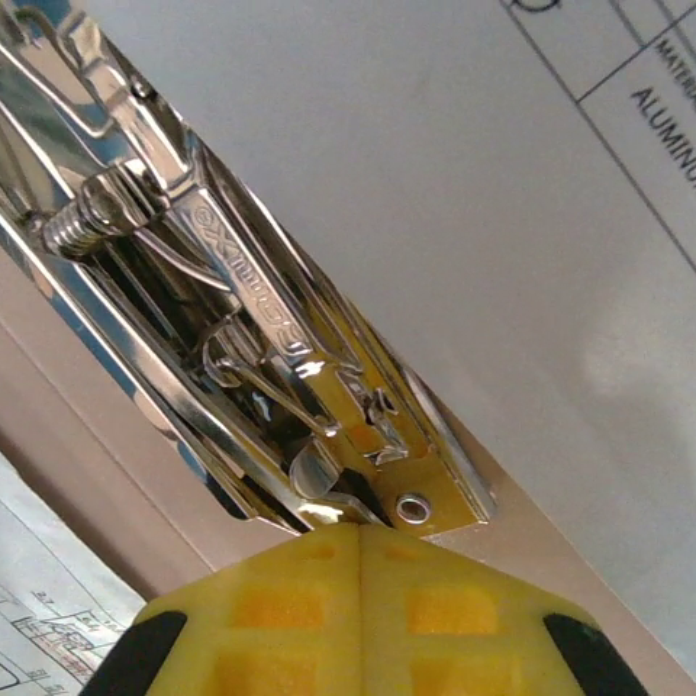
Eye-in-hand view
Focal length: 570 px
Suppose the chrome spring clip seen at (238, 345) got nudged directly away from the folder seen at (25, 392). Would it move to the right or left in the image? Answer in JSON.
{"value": "right"}
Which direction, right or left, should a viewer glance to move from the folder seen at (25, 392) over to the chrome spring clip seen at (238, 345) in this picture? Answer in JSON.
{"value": "right"}
